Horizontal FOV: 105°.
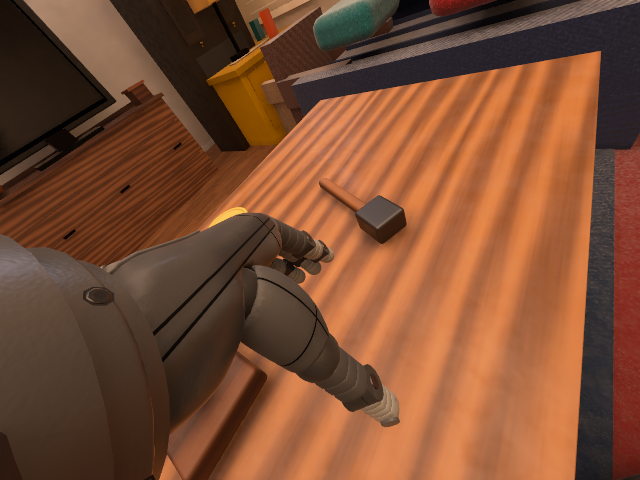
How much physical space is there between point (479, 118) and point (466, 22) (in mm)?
1614

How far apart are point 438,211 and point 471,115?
10.81 inches

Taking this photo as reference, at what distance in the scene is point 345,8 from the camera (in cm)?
135.9

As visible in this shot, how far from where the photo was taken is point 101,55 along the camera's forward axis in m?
2.58

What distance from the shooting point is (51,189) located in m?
1.91

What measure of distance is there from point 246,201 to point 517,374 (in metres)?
0.59

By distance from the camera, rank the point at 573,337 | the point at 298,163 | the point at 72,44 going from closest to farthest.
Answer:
the point at 573,337, the point at 298,163, the point at 72,44

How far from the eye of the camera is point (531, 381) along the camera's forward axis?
8.94 inches

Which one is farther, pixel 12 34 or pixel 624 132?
pixel 12 34

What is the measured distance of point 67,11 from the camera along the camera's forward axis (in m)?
2.35

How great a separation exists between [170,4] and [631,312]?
137.83 inches

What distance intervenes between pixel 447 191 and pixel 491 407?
0.978 feet

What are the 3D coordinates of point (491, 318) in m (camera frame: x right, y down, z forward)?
(0.187, 0.085, 0.270)

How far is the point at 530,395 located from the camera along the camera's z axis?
22.2 cm

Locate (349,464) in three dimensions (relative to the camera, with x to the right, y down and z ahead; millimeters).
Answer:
(28, 215, 238)

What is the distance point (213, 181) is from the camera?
2795 mm

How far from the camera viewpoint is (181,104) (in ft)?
10.65

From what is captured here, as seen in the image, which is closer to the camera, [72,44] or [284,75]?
[284,75]

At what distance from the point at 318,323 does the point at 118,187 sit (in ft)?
9.35

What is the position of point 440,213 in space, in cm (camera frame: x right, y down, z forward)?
(18.6, -4.1, 38.3)

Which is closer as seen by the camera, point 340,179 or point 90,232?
point 340,179

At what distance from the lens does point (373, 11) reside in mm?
1332

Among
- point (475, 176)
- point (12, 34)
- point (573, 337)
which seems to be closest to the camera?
point (573, 337)
